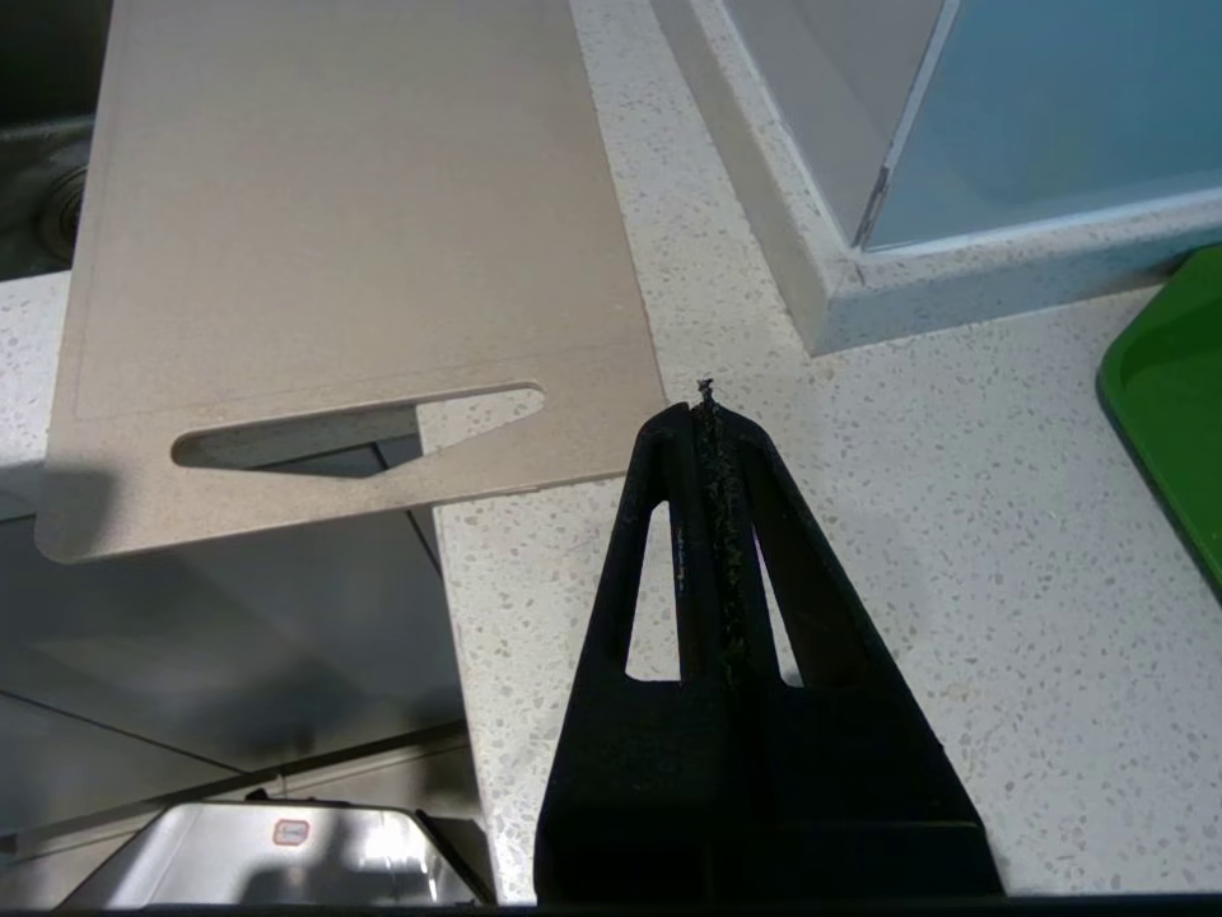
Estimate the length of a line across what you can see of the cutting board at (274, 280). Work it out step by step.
Actual span ~ 25.9 cm
Edge pixels: (73, 280), (637, 280)
Span in pixels = 637 - 73 = 564 px
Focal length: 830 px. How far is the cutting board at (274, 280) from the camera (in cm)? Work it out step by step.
Distance = focal length * actual span / span in pixels = 830 * 25.9 / 564 = 38.1 cm
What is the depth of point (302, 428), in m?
0.348
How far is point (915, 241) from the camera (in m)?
0.340
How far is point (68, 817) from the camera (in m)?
0.976
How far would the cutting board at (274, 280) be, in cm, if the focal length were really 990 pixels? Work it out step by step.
Distance = focal length * actual span / span in pixels = 990 * 25.9 / 564 = 45.5 cm
